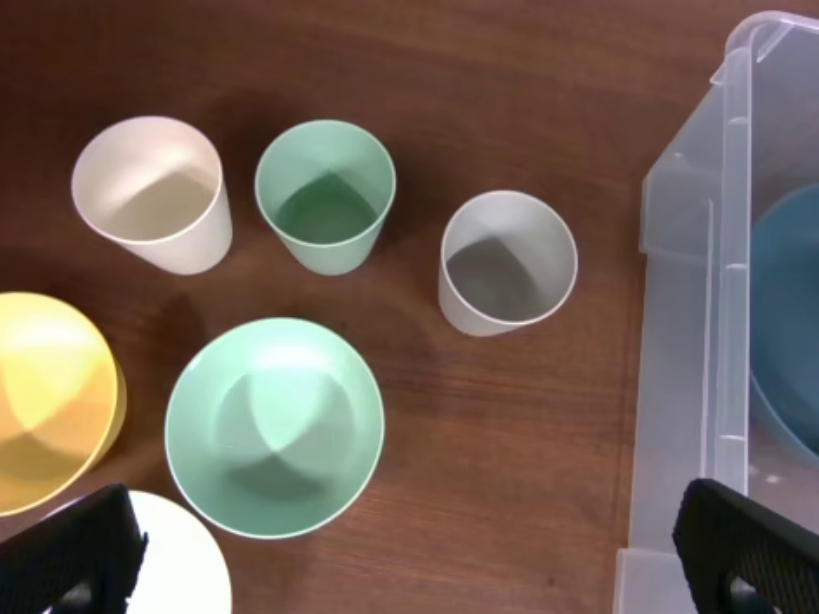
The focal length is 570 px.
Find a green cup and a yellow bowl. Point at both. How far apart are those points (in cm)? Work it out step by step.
Green cup: pixel (276, 425), depth ≈ 35.6 cm
Yellow bowl: pixel (6, 392), depth ≈ 34.5 cm
Difference across the image ≈ 16.7 cm
Depth difference = 35.6 − 34.5 = 1.1 cm
Distance = √(difference across the image² + depth difference²) = √(16.7² + 1.1²) = 16.7 cm
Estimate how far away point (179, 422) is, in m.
0.318
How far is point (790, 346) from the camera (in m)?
0.394
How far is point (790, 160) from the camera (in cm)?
38.9
